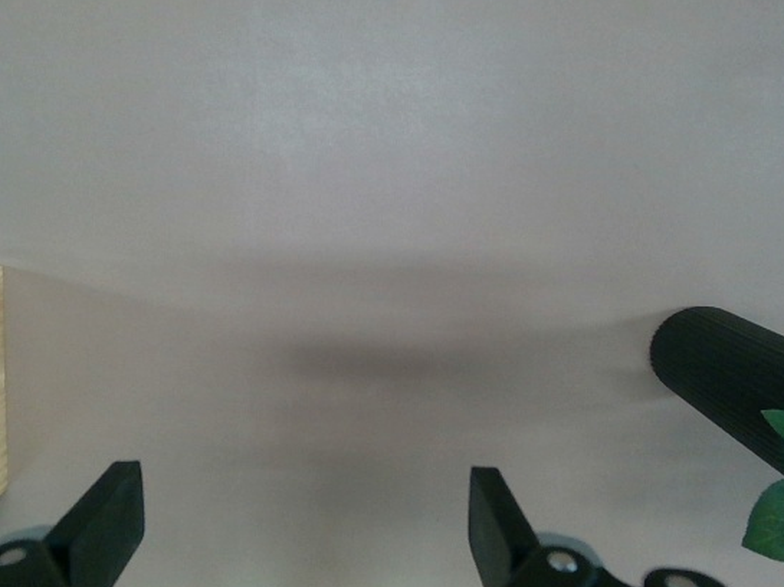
lateral gap to the dark ribbed cylinder: right 316 mm
TCP to the dark ribbed cylinder along tool axis: 259 mm
